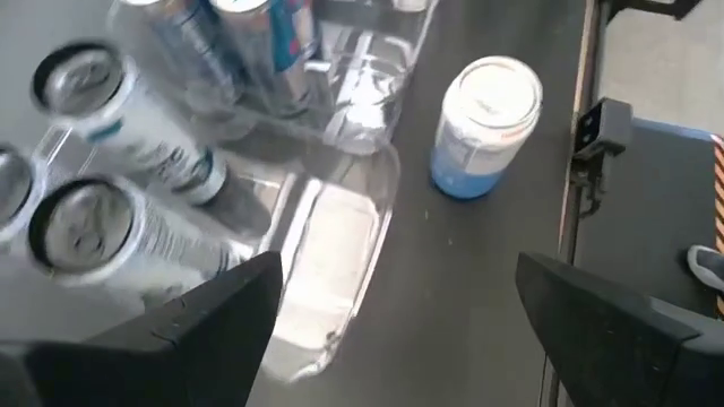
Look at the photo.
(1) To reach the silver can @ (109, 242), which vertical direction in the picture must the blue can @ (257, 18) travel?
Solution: Down.
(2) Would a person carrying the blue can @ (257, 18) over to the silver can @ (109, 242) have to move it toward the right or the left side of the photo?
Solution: Left.
